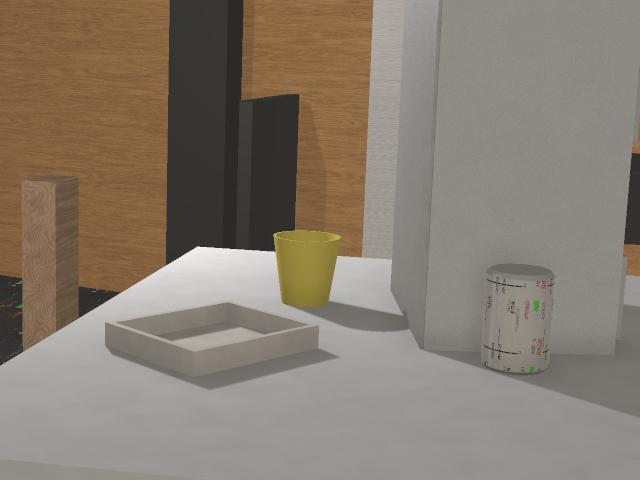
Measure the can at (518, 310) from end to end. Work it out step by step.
Actual size ≈ 12.1 cm
Opposite edges: (514, 374), (521, 264)
Apparent size = √((521 - 514)² + (374 - 264)²) = 110 px
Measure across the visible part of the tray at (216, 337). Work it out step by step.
Actual size ≈ 20.7 cm
Opposite edges: (127, 353), (305, 322)
Apparent size = √((305 - 127)² + (353 - 322)²) = 181 px
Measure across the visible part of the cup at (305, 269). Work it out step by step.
Actual size ≈ 7.5 cm
Opposite edges: (278, 269), (334, 269)
Apparent size = 334 - 278 = 56 px
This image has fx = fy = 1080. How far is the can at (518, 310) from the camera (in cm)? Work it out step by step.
Distance = focal length · actual size / apparent size = 1080 · 12.1 / 110 = 118.8 cm
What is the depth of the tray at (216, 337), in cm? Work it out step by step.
Distance = focal length · actual size / apparent size = 1080 · 20.7 / 181 = 123.5 cm
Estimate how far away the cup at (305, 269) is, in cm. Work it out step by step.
Distance = focal length · actual size / apparent size = 1080 · 7.5 / 56 = 144.6 cm
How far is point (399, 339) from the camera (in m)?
1.30
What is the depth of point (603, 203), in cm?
123.2
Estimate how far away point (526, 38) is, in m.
1.20
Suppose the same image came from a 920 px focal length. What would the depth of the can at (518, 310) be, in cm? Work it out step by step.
Distance = focal length · actual size / apparent size = 920 · 12.1 / 110 = 101.2 cm
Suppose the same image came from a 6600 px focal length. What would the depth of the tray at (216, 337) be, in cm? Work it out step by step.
Distance = focal length · actual size / apparent size = 6600 · 20.7 / 181 = 754.8 cm
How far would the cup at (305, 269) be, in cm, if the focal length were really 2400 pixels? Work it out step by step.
Distance = focal length · actual size / apparent size = 2400 · 7.5 / 56 = 321.4 cm
